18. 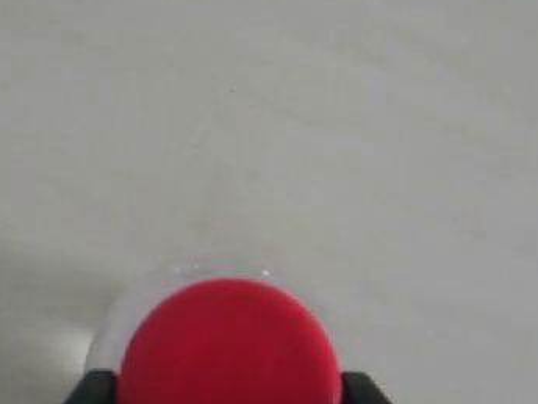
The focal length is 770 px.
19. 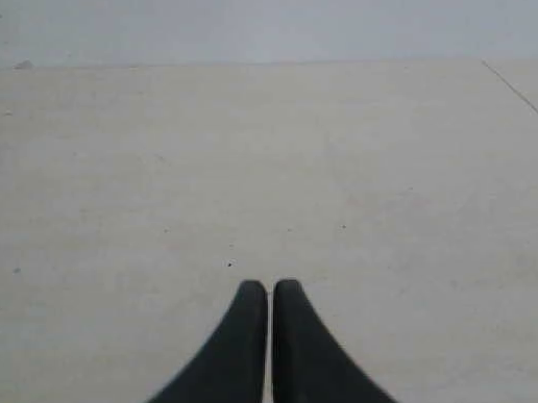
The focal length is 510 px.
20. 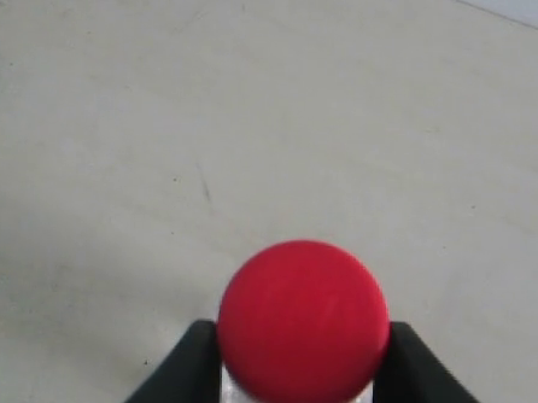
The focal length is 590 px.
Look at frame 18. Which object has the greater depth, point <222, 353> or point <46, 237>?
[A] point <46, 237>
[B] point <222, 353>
[A]
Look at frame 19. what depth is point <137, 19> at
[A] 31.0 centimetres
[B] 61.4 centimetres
[B]
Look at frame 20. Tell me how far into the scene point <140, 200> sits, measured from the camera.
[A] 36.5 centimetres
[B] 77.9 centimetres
[A]
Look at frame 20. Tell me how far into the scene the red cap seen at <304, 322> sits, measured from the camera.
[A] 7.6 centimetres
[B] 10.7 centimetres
[B]
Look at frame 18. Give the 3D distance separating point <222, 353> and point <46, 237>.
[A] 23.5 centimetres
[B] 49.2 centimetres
[A]
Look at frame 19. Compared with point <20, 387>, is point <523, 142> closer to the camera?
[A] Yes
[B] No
[B]
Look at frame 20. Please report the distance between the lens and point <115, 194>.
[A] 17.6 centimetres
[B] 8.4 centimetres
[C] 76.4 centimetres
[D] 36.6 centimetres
[D]
